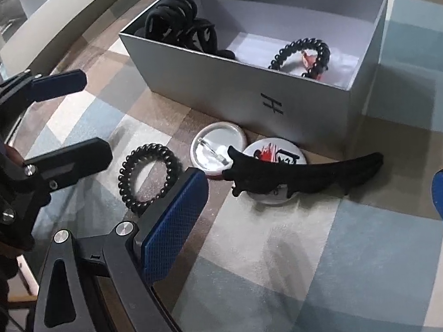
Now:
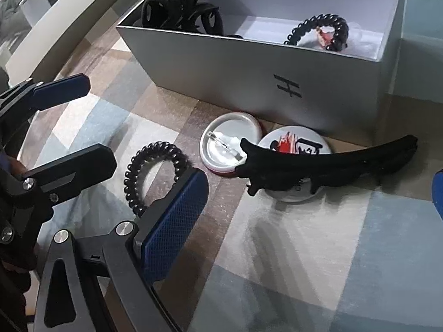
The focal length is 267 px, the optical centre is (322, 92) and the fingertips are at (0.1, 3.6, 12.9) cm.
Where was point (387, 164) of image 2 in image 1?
[355, 177]
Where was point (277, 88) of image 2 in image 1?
[262, 104]
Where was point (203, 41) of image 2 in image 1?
[199, 58]
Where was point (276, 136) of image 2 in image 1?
[259, 146]
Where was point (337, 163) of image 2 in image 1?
[311, 173]
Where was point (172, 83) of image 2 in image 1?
[167, 91]
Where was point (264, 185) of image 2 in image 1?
[246, 188]
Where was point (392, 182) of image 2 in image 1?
[358, 193]
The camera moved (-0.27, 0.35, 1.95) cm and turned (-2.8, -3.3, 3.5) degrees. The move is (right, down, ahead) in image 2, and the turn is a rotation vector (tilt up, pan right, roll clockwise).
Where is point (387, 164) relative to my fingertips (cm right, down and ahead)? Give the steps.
In image 1: (355, 177)
Lens distortion: too large to triangulate
Estimated depth ≈ 12.2 cm
Right of the camera ≈ 3.1 cm
Down from the camera ≈ 3.5 cm
From the fingertips = (right, down, depth) - fingertips = (3.1, 3.5, 12.2) - (0.1, 3.6, 12.9) = (3.0, -0.1, -0.7) cm
If I closed now, would that point be between the fingertips? maybe
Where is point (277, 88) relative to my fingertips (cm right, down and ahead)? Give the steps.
In image 1: (262, 104)
Lens distortion: small
Corrected for the turn = (262, 104) rotated by (2.8, 3.3, -3.5) degrees = (278, 94)
Disparity in y = 94 - 88 = 6 px, too small to triangulate
Estimated depth ≈ 12.6 cm
Right of the camera = (x - centre x) * depth / focal length = (277 - 322) * 12.6 / 267 = -2.1 cm
Down from the camera = (y - centre y) * depth / focal length = (88 - 92) * 12.6 / 267 = -0.2 cm
From the fingertips = (right, down, depth) - fingertips = (-2.1, -0.2, 12.6) - (0.1, 3.6, 12.9) = (-2.2, -3.8, -0.3) cm
If I closed now, would that point be between the fingertips? no
